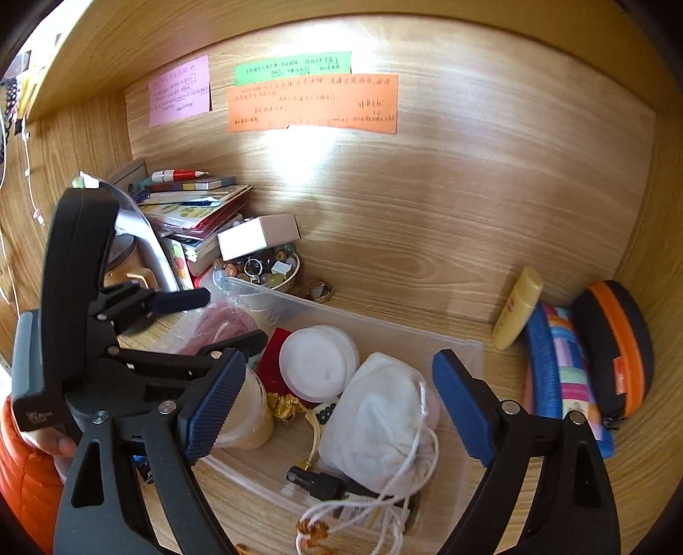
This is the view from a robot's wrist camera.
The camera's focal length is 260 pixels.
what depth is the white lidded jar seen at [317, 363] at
20.9 cm, roughly.
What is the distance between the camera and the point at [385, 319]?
Maybe 32.5 cm.
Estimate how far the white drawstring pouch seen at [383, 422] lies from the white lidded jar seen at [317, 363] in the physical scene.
Roughly 9.1 cm.
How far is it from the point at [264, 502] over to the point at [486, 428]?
Looks like 19.0 cm.
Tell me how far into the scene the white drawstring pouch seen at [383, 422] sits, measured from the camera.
Estimated at 12.8 cm.
